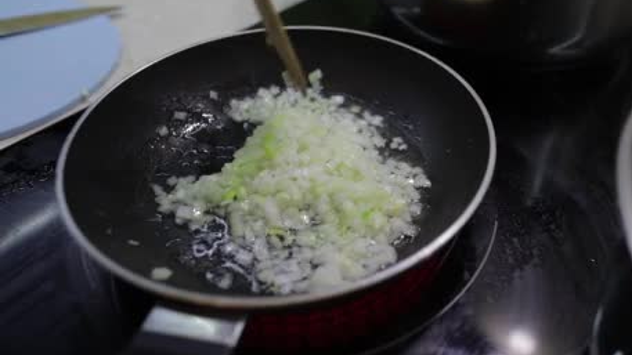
Give me the depth of the pan rim. (in centimetres) Number only.
43.1

Estimate the distance that separates point (168, 108) and the pan rim near (275, 299). (in centimetres) Number only.
24.9

camera to point (168, 108) distance pls
(in centimetres) Number only.
62.0

How far from the camera would you say point (169, 113) is (centimetres)? Number only.
61.8

So how far away from us is point (433, 341) in this picture (centimetres)? Number only.
48.4

Work out how far point (433, 341) is from point (169, 113). (in centimetres) Number only.
27.9

Can you tell how far point (241, 196) is from the camera (centimetres)? Number only.
55.2

